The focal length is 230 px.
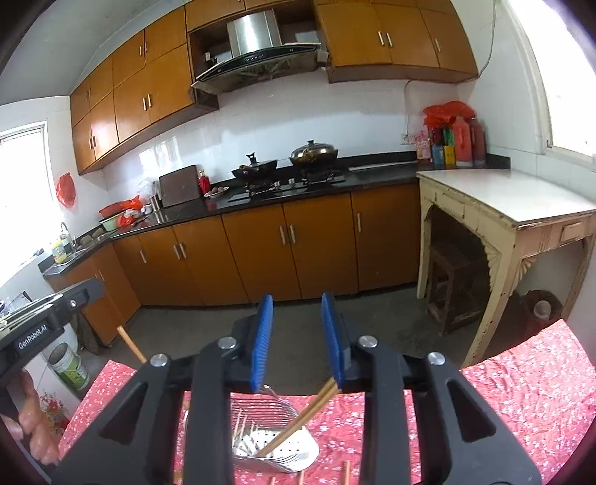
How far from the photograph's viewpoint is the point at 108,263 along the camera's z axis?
4.483 feet

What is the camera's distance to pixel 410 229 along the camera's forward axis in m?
1.200

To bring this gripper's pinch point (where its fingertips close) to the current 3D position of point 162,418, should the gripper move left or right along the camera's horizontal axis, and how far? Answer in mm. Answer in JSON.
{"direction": "left", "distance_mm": 41}

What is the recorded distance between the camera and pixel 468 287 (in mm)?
1066

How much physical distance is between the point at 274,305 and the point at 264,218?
0.629 meters

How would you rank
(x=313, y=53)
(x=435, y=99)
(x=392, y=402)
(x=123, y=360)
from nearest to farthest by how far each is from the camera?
(x=392, y=402)
(x=313, y=53)
(x=123, y=360)
(x=435, y=99)

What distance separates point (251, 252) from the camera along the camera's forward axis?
1.339m

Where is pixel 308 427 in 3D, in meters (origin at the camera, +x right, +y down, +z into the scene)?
(0.018, 0.282, 0.268)

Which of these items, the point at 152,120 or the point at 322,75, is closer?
the point at 152,120

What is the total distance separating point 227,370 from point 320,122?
1702 millimetres

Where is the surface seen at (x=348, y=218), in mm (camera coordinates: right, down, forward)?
(275, -133, 1202)

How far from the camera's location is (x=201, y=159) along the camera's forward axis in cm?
166.4

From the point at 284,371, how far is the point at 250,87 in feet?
6.125

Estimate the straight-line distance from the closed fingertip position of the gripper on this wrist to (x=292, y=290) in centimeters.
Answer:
133.6

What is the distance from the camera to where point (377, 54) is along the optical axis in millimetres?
947

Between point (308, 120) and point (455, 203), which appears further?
point (308, 120)

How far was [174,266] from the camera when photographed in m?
1.442

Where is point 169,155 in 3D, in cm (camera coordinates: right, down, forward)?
(-110.7, -76.2, 166.2)

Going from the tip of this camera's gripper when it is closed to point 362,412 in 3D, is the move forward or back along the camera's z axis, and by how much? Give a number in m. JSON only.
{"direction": "forward", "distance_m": 0.147}

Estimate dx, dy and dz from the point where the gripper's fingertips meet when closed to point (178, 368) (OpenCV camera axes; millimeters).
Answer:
(-44, 9, -63)

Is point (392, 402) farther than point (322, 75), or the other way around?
point (322, 75)

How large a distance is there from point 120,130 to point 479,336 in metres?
2.441

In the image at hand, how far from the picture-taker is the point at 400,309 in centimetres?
123.6

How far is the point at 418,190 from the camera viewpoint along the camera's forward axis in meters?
1.097

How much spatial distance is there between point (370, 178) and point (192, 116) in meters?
1.370

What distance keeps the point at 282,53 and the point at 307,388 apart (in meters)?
1.726

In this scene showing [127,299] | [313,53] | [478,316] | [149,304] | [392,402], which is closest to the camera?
[392,402]
